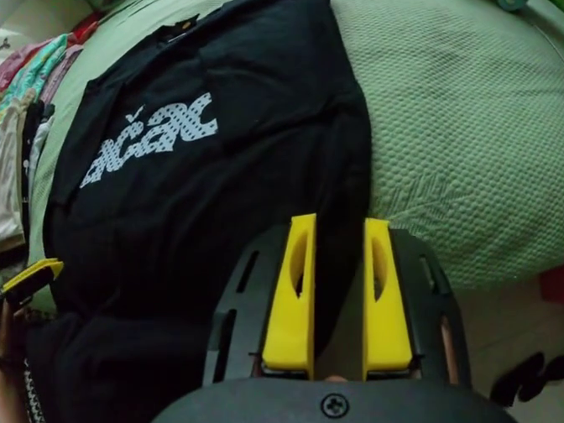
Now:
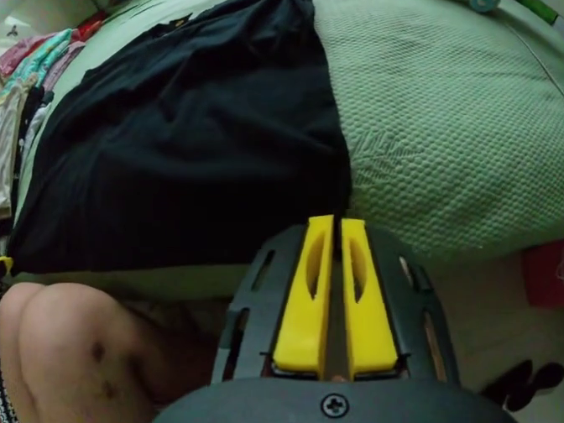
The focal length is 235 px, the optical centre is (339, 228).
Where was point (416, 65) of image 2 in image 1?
[457, 79]
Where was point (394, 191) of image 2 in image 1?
[443, 234]
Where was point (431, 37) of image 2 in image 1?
[467, 43]
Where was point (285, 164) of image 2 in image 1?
[334, 211]
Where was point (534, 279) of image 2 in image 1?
[548, 275]
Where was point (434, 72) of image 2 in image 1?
[475, 89]
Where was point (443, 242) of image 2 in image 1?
[483, 277]
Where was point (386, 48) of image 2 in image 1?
[425, 59]
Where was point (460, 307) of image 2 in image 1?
[476, 303]
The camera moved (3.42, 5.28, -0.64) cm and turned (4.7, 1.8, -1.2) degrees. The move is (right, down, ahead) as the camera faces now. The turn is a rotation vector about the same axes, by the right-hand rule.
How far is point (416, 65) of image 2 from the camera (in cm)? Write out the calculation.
In image 1: (457, 79)
Lens distortion: too large to triangulate
Estimated depth ~ 23.6 cm
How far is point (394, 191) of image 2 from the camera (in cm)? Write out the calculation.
In image 1: (443, 234)
Lens distortion: too large to triangulate
Estimated depth ~ 19.2 cm
